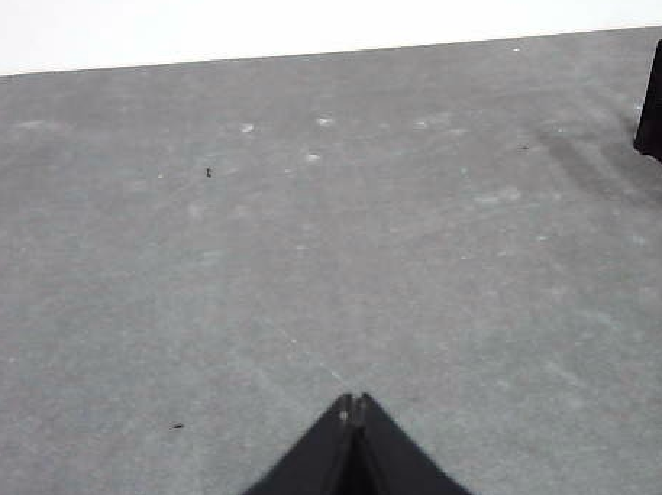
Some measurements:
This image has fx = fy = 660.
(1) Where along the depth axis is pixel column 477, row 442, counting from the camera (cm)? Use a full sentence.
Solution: The camera sees pixel column 477, row 442 at a depth of 25.6 cm.
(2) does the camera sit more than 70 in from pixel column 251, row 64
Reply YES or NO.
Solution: NO
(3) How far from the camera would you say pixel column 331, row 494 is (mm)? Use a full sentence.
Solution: The estimated depth of pixel column 331, row 494 from the camera is 92 mm.
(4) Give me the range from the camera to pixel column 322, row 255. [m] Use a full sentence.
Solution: From the viewpoint of this photo, pixel column 322, row 255 is 0.375 m away.
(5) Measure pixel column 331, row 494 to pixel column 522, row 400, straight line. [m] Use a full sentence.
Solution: The distance separating pixel column 331, row 494 and pixel column 522, row 400 is roughly 0.200 m.
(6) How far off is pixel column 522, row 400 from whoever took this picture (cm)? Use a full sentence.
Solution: From the viewpoint of this photo, pixel column 522, row 400 is 27.3 cm away.
